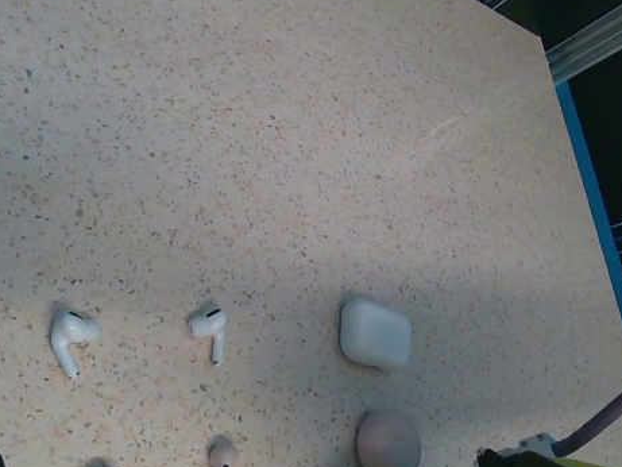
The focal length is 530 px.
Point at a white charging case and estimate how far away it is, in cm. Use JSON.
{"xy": [375, 331], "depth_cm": 35.8}
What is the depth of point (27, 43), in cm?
29.4
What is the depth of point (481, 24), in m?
0.630
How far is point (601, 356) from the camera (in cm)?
57.4
